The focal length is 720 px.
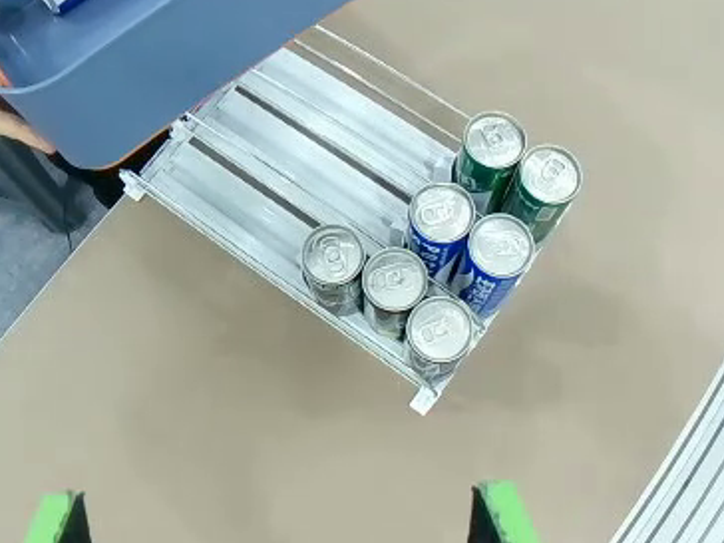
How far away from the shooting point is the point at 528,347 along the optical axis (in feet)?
2.20

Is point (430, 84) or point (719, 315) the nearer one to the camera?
point (719, 315)

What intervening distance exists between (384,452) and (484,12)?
1.607 ft

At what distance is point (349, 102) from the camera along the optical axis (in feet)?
2.42

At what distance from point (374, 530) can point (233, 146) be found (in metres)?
0.41

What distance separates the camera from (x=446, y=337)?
1.793ft

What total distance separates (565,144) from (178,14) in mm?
466

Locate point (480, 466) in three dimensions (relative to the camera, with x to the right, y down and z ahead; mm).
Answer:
(112, 179, 639)

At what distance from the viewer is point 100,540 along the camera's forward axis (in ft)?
2.03

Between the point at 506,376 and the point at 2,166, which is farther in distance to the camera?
the point at 2,166

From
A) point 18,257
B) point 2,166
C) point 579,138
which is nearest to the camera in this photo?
point 579,138

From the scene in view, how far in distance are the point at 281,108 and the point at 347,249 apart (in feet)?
0.78

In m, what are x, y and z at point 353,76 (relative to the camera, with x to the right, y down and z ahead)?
(-0.007, -0.208, 0.747)

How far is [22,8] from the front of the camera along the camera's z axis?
48.2cm

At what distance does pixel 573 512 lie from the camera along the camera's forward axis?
626mm

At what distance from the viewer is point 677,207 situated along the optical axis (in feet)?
2.32

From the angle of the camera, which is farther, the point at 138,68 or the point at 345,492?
the point at 345,492

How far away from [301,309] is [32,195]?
1056 millimetres

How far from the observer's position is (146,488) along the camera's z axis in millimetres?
633

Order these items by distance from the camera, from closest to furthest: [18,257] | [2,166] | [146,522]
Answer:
[146,522]
[2,166]
[18,257]

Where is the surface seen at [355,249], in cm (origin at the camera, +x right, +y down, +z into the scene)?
(-0.5, -1.7, 56.8)

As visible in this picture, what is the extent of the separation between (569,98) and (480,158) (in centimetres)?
23.5

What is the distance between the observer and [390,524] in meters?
0.62
